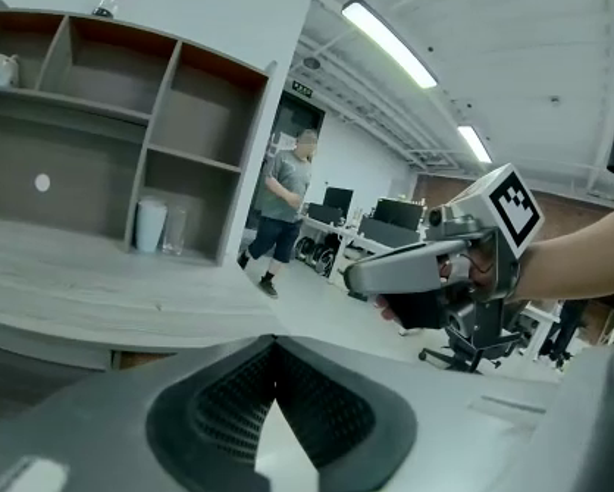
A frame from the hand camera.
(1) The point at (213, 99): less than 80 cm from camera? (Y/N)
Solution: Y
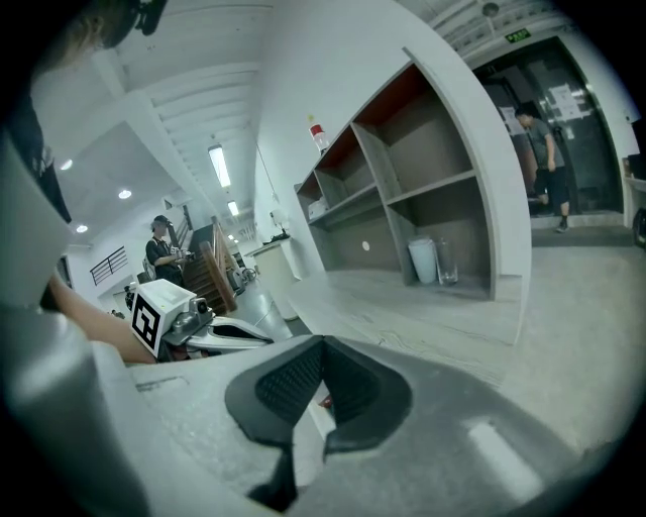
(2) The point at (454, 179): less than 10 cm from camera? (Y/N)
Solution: N
